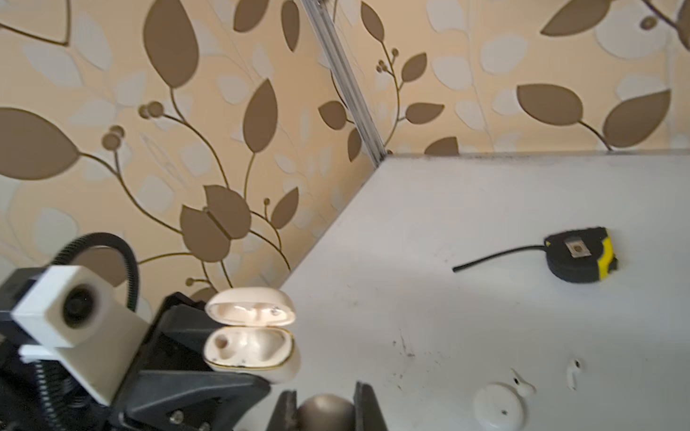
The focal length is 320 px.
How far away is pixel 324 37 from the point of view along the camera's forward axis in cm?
77.9

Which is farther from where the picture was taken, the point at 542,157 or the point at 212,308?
the point at 542,157

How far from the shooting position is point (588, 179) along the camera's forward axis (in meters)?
0.549

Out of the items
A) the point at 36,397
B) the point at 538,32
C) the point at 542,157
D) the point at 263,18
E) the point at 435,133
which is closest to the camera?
the point at 36,397

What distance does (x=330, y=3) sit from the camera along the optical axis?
73.8 centimetres

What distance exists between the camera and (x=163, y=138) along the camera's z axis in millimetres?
571

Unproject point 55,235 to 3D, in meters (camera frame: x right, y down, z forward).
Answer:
(-0.463, 0.030, 0.477)

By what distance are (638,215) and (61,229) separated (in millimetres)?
859

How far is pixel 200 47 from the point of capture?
60.0 centimetres

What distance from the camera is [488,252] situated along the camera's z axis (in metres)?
0.529

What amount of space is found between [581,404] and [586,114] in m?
0.451

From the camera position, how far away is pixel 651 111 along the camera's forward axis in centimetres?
52.4

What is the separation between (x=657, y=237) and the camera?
1.424 ft

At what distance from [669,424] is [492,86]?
0.531 metres

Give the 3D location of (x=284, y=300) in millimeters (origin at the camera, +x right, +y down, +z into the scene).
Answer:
(-34, 45, 175)

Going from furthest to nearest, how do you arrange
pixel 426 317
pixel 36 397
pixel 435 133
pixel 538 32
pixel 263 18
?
1. pixel 435 133
2. pixel 263 18
3. pixel 538 32
4. pixel 426 317
5. pixel 36 397

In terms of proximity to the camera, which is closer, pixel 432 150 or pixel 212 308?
pixel 212 308

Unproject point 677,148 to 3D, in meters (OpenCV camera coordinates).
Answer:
(0.515, -0.097, 0.535)

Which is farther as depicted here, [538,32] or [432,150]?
[432,150]

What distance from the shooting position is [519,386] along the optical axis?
1.234ft

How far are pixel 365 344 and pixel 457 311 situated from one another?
0.149 m

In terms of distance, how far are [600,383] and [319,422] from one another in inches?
15.96

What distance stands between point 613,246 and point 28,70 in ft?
2.795
